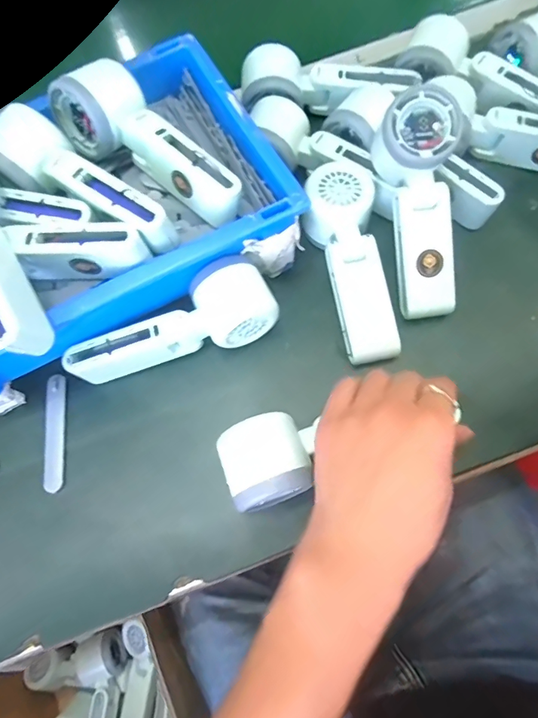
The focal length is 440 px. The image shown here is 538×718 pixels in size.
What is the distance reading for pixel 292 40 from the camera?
6.997 feet

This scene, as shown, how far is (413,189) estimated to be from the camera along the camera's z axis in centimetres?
33.9

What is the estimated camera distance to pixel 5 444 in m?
0.36

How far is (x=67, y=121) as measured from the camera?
13.86 inches

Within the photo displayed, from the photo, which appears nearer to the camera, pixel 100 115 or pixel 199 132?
pixel 100 115

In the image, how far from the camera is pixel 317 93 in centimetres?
42.7

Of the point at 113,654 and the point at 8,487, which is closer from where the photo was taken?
the point at 8,487

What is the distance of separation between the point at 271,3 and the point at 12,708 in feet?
8.22

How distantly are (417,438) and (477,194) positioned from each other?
240 mm

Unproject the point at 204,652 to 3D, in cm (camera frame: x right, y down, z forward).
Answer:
(-7.2, 33.0, 49.2)

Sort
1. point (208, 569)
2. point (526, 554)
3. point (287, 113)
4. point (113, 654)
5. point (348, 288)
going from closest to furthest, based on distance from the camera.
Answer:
point (208, 569)
point (348, 288)
point (287, 113)
point (526, 554)
point (113, 654)

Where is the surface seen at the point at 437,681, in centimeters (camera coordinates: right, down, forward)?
(15.7, 30.2, 41.0)

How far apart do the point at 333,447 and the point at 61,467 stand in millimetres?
224

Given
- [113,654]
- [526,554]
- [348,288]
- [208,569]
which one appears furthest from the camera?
[113,654]

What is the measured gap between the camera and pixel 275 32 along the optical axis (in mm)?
2071

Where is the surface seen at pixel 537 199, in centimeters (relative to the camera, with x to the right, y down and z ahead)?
(24.5, -14.5, 39.9)

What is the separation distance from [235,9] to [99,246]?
87.88 inches

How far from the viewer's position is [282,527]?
12.40 inches

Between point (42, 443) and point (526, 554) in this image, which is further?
point (526, 554)

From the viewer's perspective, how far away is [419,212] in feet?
1.12

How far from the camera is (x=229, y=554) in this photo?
0.32 metres

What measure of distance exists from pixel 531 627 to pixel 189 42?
0.62 meters

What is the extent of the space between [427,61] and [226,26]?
207.7cm
